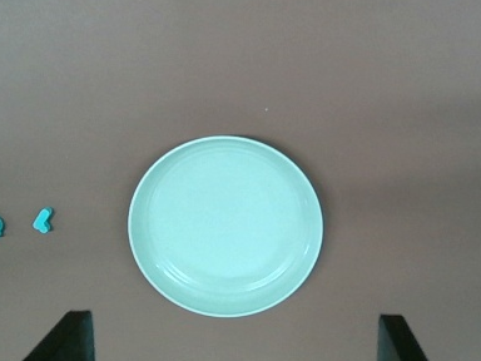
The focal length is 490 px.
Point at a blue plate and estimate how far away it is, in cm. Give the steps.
Pixel: (226, 218)
Opposite edges: (139, 183), (311, 269)
Apparent size = √((311 - 139)² + (269 - 183)²) = 192 px
Actual size ≈ 19.8 cm
Distance = focal length × actual size / apparent size = 490 × 19.8 / 192 = 50.5 cm
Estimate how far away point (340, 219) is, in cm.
52.0
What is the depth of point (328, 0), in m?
0.469
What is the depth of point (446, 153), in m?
0.504
